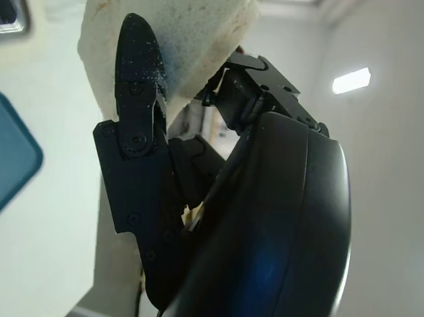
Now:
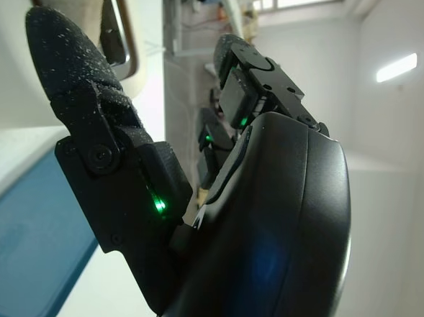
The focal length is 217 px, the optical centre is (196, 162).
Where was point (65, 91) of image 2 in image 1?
on the gripper
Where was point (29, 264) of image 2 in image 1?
out of view
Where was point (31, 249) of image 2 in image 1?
out of view
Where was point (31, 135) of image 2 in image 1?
out of view
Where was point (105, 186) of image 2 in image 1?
on the gripper
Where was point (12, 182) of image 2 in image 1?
out of view
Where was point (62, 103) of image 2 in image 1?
on the gripper
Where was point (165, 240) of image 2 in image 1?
on the gripper
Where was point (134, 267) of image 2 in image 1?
on the gripper
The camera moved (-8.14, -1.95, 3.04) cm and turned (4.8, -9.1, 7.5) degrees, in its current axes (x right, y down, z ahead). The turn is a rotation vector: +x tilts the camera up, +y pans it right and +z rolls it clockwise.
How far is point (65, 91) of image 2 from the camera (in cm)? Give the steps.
Match in image 1: it moves with the camera, so can't triangulate
Depth ≈ 6.9 cm
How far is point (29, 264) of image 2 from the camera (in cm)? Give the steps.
Match in image 1: out of view, so can't triangulate
Depth ≈ 27.7 cm
